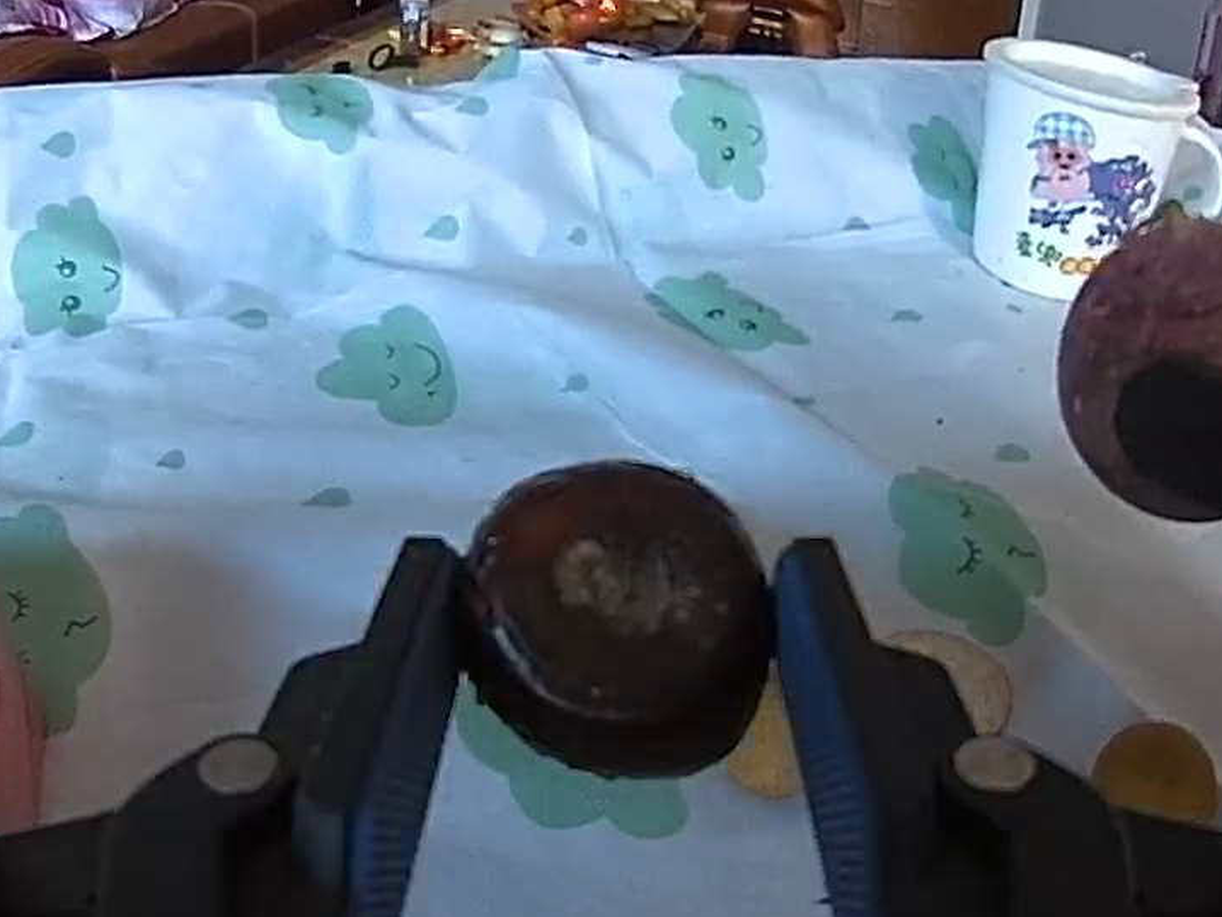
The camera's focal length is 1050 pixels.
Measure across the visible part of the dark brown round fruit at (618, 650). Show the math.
Physical size ≈ 3.5 cm
Endpoints: (618, 462), (618, 774)
Apparent size = 774 − 462 = 312 px
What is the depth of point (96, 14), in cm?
232.1
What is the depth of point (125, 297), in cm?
34.8
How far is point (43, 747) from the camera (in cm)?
17.9
